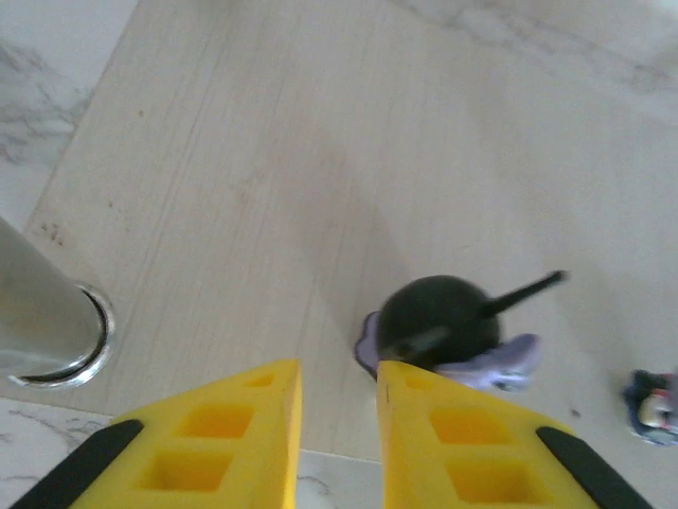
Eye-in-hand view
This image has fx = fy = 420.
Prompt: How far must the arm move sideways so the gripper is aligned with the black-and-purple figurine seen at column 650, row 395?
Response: right 11.5 cm

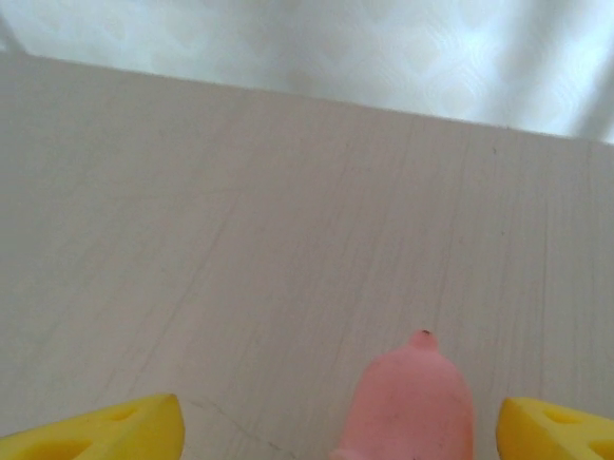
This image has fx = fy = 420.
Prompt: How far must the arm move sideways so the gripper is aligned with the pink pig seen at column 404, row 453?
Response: right 1.3 cm

